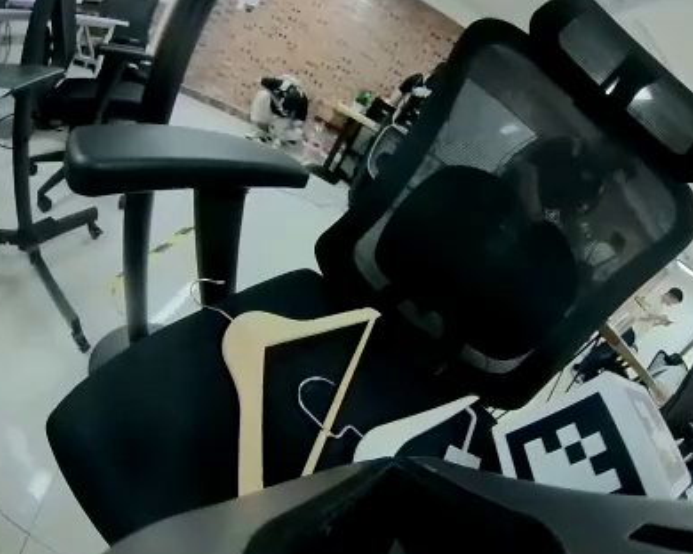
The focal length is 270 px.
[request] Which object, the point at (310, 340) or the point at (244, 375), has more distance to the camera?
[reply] the point at (310, 340)
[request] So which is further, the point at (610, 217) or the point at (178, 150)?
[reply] the point at (610, 217)
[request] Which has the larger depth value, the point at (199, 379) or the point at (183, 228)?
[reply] the point at (183, 228)
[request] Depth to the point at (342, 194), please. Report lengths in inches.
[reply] 111.4 in
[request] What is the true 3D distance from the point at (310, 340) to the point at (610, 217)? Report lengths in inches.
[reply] 19.9 in
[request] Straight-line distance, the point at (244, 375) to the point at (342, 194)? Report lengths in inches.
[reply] 107.9 in
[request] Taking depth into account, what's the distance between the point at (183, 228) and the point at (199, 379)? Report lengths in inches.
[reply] 47.3 in
